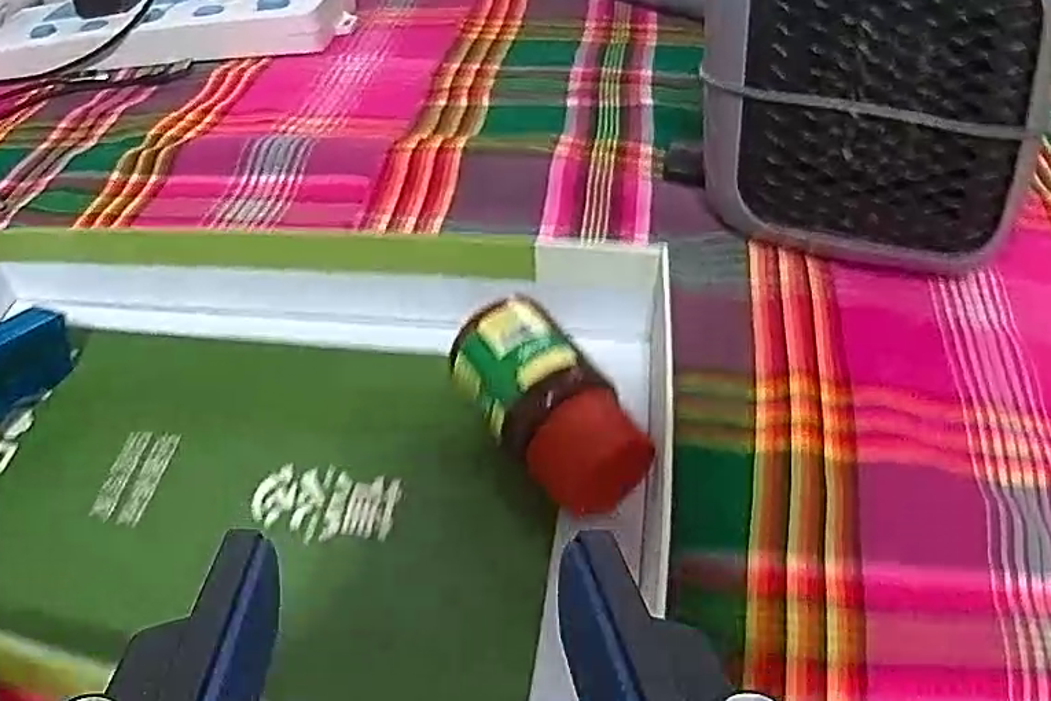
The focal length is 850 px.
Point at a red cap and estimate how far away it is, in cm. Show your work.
Pixel: (588, 452)
Edges: (544, 489), (630, 420)
Size in pixels = sqrt((630 - 544)^2 + (489 - 420)^2) = 110 px
True size ≈ 2.6 cm
Distance from the camera = focal length * true size / size in pixels = 850 * 2.6 / 110 = 20.1 cm
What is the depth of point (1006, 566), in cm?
17.5
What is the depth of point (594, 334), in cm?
24.9
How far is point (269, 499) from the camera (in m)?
0.223
